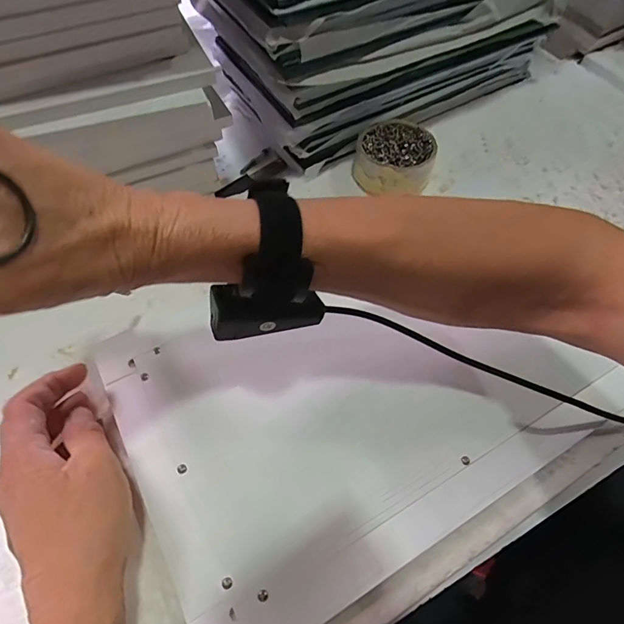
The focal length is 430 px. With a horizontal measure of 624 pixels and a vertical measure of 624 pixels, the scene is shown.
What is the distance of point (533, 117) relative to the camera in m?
0.556

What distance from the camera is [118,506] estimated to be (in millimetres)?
257

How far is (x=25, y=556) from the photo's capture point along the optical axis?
0.237m

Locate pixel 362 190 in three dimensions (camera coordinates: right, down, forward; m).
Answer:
(0.057, -0.136, 0.482)

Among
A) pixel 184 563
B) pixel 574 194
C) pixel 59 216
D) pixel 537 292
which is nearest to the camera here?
pixel 59 216

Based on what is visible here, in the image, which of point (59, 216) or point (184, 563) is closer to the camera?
point (59, 216)

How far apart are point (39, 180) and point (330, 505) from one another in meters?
0.259

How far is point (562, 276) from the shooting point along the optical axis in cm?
23.6

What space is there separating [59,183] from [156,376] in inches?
7.94

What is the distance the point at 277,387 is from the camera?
0.337 metres

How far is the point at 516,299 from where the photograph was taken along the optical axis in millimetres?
248

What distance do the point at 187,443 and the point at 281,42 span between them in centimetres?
33.8

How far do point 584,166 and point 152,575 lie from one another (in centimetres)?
59.5

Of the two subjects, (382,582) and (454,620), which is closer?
(382,582)

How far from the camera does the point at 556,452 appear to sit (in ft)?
1.068

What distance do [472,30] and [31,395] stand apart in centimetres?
52.6

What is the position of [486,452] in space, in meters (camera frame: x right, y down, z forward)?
(0.128, 0.103, 0.316)

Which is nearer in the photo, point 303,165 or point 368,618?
point 368,618

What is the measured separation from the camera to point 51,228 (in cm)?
16.7

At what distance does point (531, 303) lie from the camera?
0.247 m

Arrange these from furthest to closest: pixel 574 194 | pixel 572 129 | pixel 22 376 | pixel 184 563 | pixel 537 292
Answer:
1. pixel 572 129
2. pixel 574 194
3. pixel 22 376
4. pixel 184 563
5. pixel 537 292

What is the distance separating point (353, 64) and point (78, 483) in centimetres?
42.3

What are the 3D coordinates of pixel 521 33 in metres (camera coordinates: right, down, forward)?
(0.243, -0.324, 0.501)
